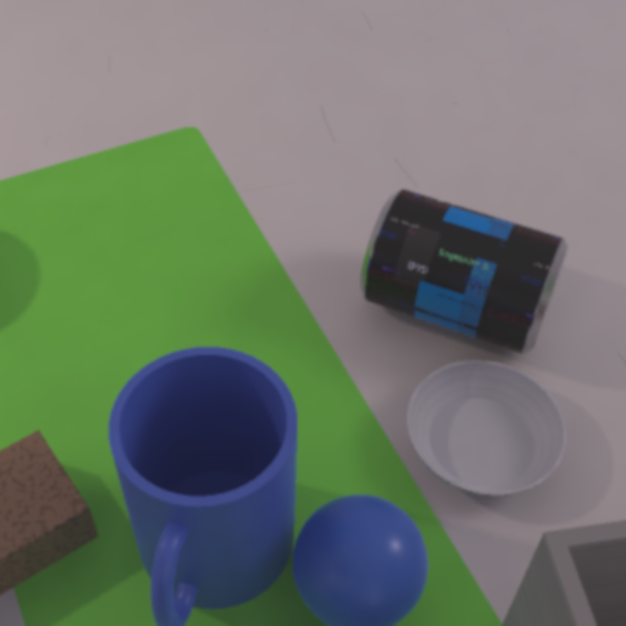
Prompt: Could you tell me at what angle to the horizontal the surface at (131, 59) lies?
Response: 0°

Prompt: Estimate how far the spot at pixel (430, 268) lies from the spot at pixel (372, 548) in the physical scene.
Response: 7 inches

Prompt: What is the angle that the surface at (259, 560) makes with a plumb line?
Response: 1°

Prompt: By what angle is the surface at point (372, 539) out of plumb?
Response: 81°

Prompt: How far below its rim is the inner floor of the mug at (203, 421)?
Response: 4 inches

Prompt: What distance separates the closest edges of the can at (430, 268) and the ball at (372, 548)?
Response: 5 inches

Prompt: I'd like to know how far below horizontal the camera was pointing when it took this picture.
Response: 51°

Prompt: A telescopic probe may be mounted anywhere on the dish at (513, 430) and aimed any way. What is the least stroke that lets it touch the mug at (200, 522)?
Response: 3 inches

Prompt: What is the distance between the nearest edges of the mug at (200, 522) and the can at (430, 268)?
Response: 5 inches

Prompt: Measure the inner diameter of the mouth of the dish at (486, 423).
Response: 3 inches

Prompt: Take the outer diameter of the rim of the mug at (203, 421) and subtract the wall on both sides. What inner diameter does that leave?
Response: 3 inches

